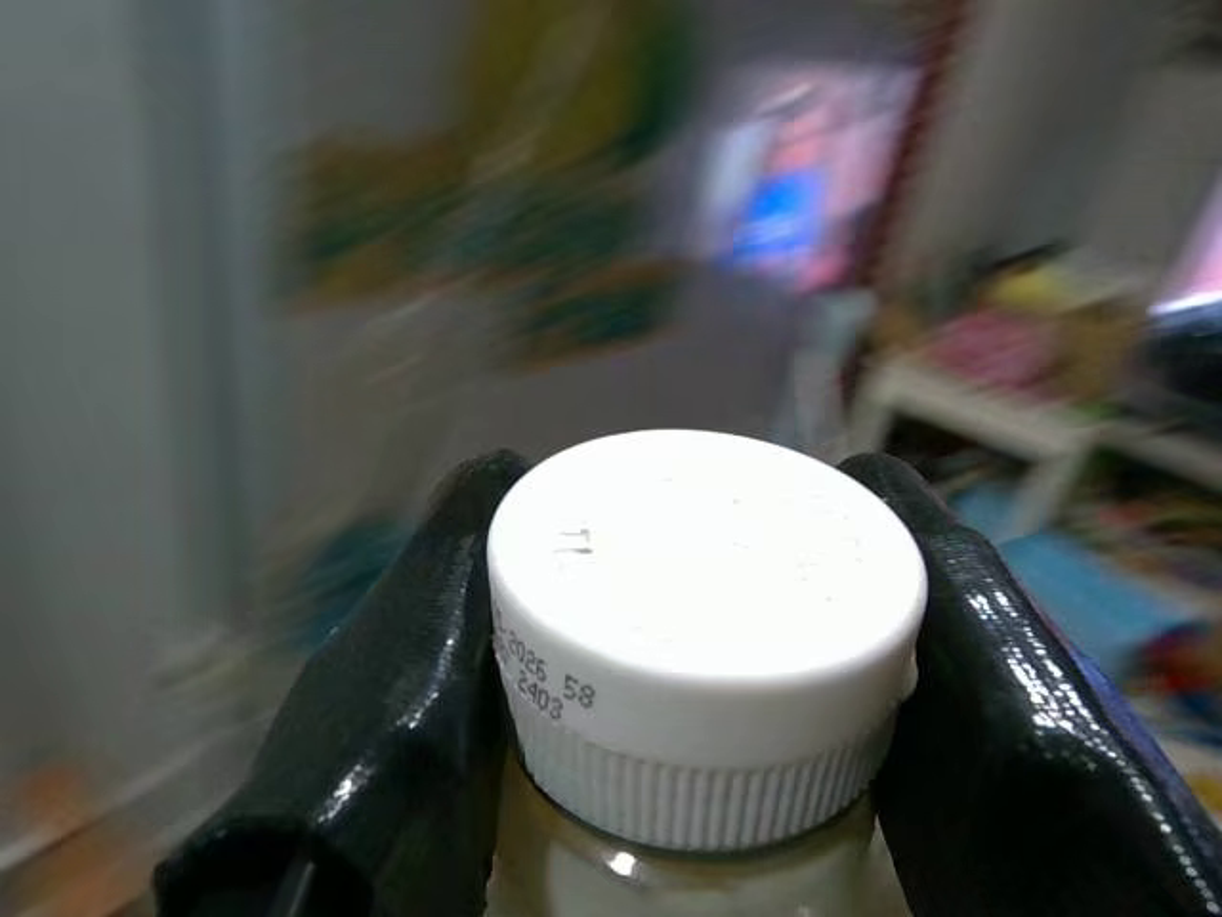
**Question:** For the white screw cap, is its width over 0.044 m?
A) Yes
B) No
**Answer:** B) No

**Question:** Let me know the depth of the white screw cap.
A) 0.12 m
B) 0.06 m
**Answer:** B) 0.06 m

